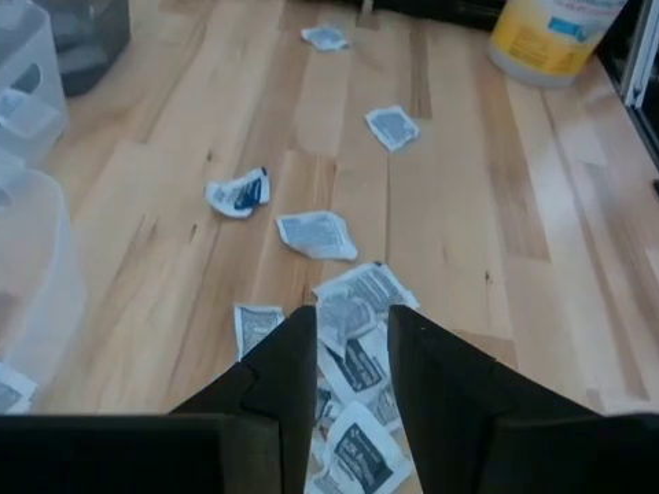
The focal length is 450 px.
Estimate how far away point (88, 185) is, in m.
0.319
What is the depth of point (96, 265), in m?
0.280
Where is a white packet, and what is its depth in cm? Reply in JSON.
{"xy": [313, 232], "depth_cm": 31.9}
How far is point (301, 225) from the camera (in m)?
0.321
